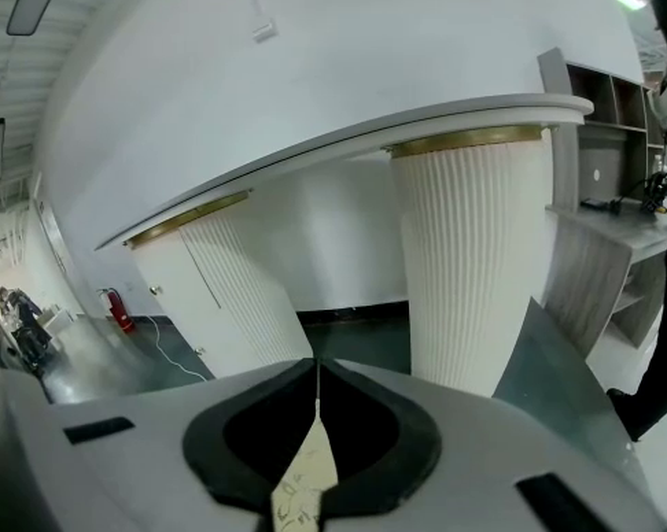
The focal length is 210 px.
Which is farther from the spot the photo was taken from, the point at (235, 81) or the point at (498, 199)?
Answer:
point at (235, 81)
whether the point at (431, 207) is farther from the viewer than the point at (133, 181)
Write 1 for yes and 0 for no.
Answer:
0
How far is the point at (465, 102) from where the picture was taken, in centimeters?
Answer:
15.6
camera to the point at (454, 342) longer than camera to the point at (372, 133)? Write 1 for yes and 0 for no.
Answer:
1
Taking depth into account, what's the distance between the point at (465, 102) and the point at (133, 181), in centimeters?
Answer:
148.6
